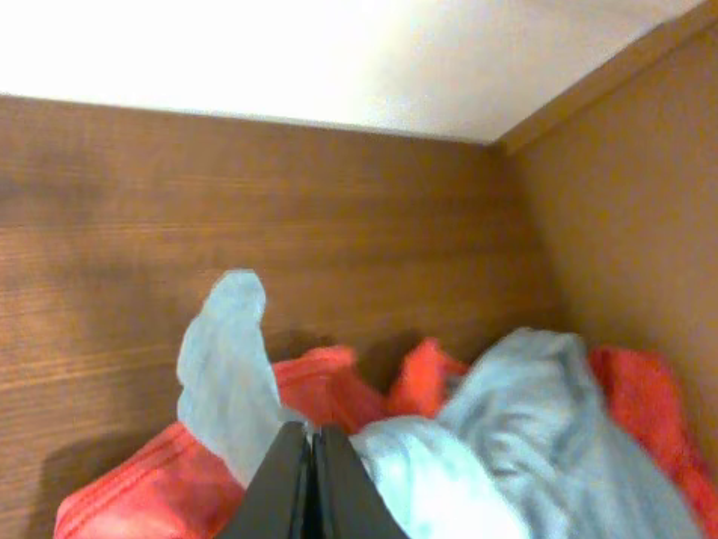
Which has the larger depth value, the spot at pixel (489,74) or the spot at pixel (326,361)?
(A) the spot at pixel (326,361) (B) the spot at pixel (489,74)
B
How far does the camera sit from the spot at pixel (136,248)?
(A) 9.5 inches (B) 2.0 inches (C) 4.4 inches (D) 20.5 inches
A
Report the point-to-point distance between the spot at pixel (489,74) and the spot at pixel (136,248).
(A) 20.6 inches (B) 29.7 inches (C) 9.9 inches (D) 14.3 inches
C
